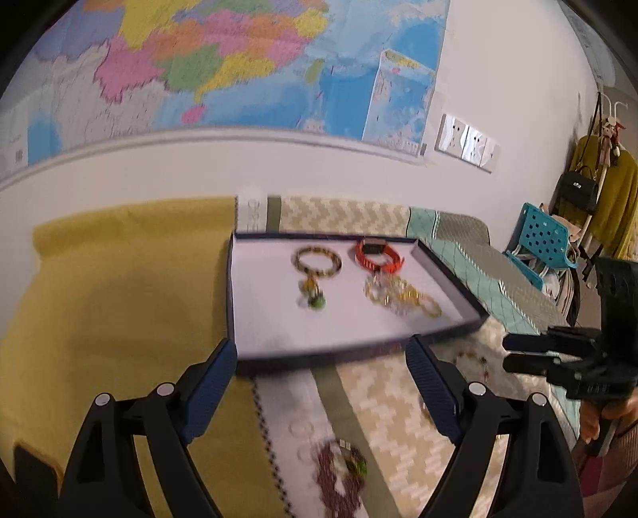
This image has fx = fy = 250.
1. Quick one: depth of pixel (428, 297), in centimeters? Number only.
30.8
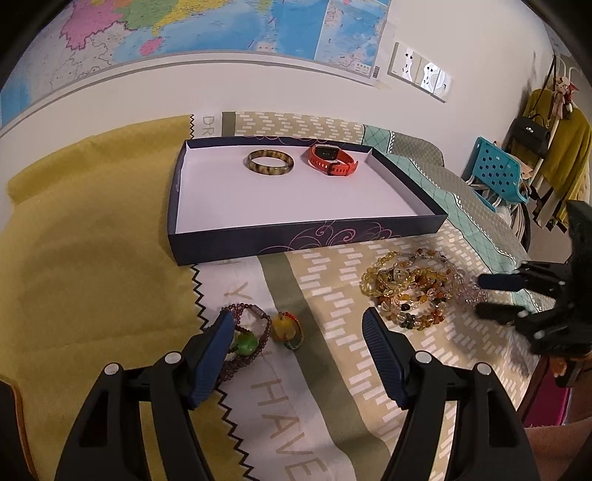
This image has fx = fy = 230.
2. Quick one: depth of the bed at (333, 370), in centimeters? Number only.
12.7
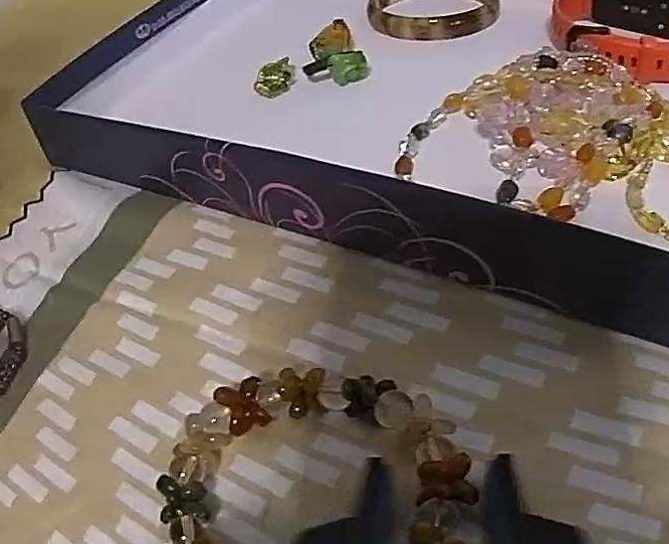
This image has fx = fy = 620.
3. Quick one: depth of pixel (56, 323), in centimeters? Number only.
18.1
